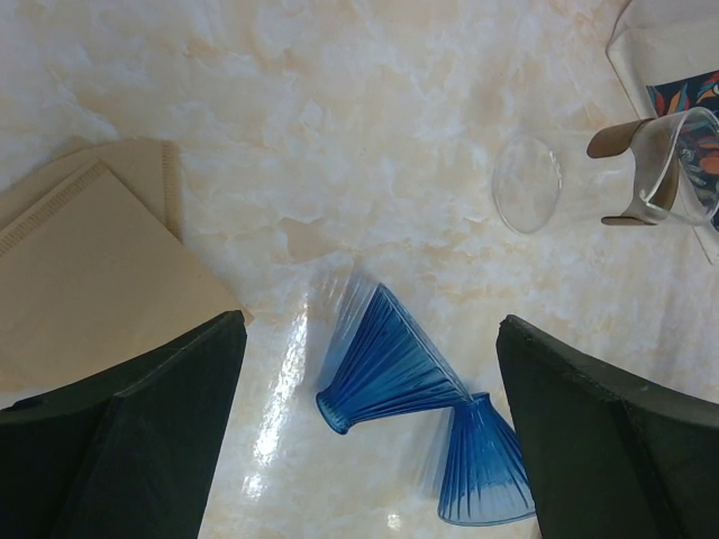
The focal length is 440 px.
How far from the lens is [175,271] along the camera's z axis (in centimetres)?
24.2

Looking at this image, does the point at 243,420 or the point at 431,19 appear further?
the point at 431,19

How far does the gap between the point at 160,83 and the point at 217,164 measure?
51mm

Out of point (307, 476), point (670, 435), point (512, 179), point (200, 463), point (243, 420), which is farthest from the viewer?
point (512, 179)

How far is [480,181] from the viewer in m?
0.356

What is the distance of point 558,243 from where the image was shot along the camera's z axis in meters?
0.411

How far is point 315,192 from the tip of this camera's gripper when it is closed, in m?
0.157

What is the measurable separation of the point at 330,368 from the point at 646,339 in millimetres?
402

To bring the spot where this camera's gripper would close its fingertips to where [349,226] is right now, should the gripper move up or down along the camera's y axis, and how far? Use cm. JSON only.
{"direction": "up", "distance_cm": 4.9}

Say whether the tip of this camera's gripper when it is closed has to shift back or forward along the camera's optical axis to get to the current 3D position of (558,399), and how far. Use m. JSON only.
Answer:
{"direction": "back", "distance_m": 0.050}

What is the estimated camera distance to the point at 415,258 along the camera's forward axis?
12.97 inches

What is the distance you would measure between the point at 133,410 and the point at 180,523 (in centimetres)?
3.9

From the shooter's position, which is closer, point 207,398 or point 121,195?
point 207,398

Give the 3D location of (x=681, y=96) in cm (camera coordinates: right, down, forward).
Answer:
(30.1, -16.6, 41.4)

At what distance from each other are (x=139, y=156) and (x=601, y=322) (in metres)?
0.444

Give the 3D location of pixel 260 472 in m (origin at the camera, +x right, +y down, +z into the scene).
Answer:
(-0.068, 0.130, 0.281)

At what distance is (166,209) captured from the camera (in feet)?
0.795

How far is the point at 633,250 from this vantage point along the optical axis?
0.474 meters

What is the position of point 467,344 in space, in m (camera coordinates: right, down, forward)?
(0.085, 0.061, 0.363)

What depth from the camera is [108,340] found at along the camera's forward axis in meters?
0.231

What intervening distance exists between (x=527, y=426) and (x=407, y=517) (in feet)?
0.896

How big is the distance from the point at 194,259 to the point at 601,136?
0.277 meters

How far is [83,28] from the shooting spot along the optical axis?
0.714 feet

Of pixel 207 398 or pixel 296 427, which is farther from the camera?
pixel 296 427

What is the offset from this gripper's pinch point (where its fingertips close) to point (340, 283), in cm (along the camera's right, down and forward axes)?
(-1.8, -1.0, 15.1)

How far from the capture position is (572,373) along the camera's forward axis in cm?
9.3

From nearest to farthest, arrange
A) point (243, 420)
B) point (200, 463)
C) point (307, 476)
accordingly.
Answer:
point (200, 463), point (243, 420), point (307, 476)
